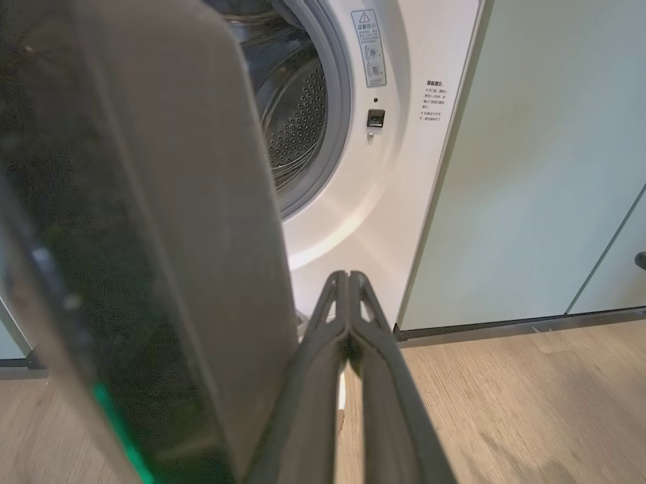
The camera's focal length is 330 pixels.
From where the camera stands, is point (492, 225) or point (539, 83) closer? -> point (539, 83)
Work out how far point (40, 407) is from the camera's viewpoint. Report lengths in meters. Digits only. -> 0.579
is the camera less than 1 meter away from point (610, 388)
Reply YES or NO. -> YES.
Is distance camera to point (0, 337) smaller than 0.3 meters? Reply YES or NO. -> NO.
